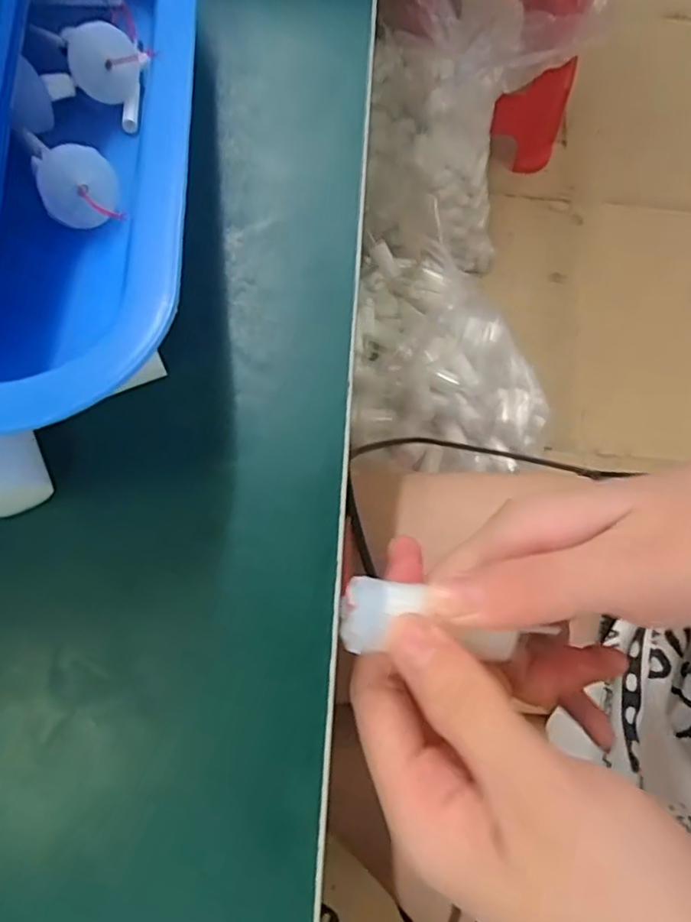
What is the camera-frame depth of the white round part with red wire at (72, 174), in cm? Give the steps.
Edge pixels: (22, 131), (122, 218)
True size across the line of sight ~ 3.8 cm
Size in the image = sqrt((122 - 22)**2 + (218 - 131)**2) = 133 px
Focal length ~ 610 px
Distance from the camera = focal length * true size / size in the image = 610 * 3.8 / 133 = 17.4 cm
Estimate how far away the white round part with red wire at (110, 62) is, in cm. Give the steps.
Edge pixels: (66, 59), (150, 59)
True size across the line of sight ~ 2.6 cm
Size in the image = 150 - 66 = 84 px
Distance from the camera = focal length * true size / size in the image = 610 * 2.6 / 84 = 18.9 cm
